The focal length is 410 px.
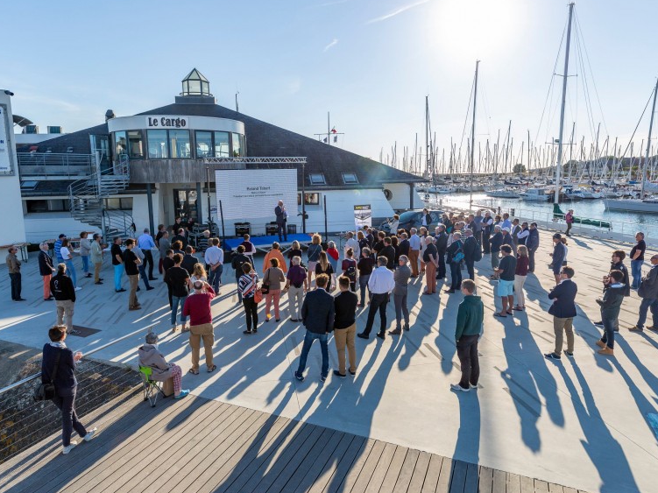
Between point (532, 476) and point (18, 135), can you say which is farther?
point (18, 135)

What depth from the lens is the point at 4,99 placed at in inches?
636

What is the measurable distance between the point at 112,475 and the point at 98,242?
1052 cm

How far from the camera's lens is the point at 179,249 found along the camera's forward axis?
39.0ft

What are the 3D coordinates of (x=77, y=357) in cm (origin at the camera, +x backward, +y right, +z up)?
(-534, -329, -145)

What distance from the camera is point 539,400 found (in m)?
6.36

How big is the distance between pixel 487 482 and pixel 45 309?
11.7 m

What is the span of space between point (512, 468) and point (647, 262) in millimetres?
14690

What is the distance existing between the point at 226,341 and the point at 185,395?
219 centimetres

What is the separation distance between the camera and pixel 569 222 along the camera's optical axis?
70.4 ft

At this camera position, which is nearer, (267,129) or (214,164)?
(214,164)

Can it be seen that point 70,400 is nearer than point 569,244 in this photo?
Yes

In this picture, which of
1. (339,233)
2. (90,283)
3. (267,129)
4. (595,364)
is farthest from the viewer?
(267,129)

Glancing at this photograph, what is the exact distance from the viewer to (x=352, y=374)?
722 centimetres

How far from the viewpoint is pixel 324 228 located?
80.6 feet

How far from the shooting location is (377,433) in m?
5.54

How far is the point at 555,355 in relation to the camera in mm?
7765

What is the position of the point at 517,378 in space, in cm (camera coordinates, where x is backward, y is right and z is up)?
(-704, 325, -228)

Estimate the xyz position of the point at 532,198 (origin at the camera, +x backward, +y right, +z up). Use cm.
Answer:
(-6977, 3513, 837)

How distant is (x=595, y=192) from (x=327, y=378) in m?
77.6

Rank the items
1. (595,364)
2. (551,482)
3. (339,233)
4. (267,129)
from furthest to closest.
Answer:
(267,129) > (339,233) > (595,364) > (551,482)

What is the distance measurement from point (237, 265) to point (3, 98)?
14.2 metres

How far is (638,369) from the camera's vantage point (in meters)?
7.32
